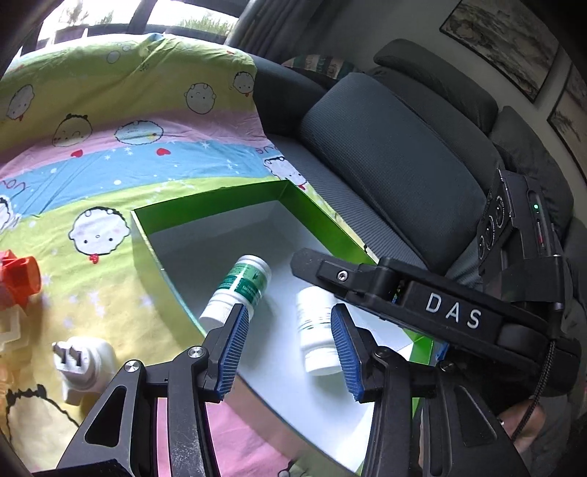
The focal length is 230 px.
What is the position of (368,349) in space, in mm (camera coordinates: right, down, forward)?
(30, 38, 79)

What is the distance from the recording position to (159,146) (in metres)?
0.314

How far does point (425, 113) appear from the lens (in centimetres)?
59.1

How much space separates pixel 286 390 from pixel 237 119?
558 millimetres

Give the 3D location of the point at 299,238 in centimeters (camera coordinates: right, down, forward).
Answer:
(1.1, -1.7, 30.4)

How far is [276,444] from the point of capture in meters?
0.128

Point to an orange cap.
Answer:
(22,277)

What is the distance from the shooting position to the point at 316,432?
0.525 feet

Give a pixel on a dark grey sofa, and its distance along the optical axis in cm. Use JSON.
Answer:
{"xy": [396, 147], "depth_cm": 57.1}

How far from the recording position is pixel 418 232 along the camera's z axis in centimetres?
58.5

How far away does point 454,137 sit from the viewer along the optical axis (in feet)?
1.850

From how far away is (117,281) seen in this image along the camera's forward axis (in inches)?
6.60

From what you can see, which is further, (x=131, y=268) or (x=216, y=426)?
(x=131, y=268)

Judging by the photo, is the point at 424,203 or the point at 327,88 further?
the point at 327,88

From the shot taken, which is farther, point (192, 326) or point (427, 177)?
point (427, 177)

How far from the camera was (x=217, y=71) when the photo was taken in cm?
40.0

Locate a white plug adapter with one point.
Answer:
(83, 361)

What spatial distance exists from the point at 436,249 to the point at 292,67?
885mm

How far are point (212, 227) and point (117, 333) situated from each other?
150 millimetres

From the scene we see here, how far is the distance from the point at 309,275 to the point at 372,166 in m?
0.597
